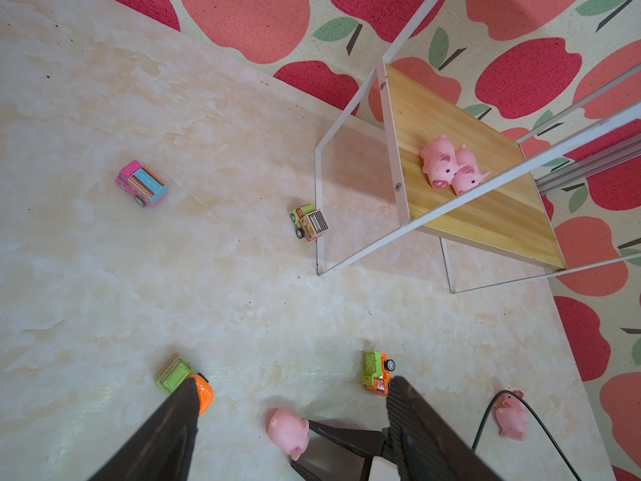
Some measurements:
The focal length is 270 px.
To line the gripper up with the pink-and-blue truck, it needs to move 152 millimetres to the left.
